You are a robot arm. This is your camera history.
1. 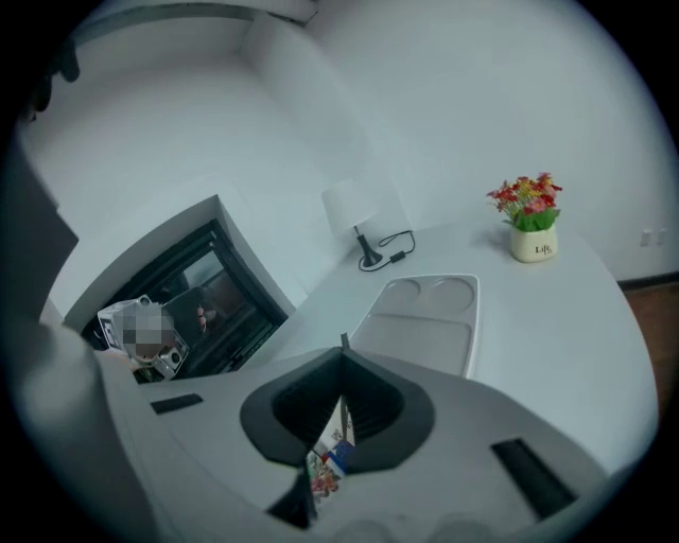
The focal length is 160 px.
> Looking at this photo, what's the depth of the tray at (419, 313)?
248 mm
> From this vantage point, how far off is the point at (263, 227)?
664 mm
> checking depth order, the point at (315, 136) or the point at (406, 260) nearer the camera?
the point at (406, 260)
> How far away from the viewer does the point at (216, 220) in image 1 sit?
723 mm
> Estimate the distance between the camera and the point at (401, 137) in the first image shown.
572 mm
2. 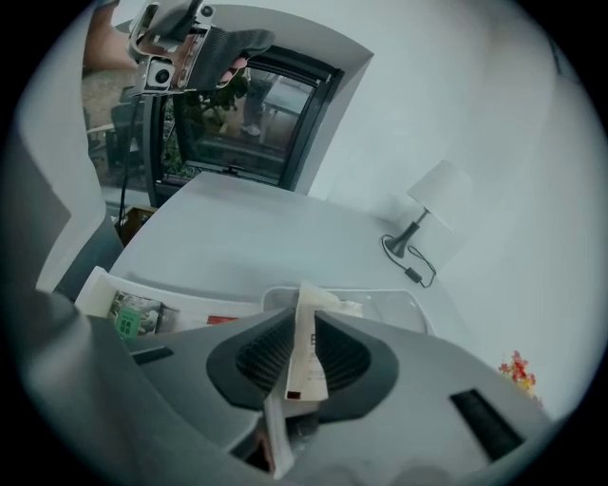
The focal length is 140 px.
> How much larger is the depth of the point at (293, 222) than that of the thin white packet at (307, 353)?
285 mm
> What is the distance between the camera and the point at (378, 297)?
181 mm
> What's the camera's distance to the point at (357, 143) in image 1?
680 mm
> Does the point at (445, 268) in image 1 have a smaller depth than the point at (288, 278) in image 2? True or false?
false
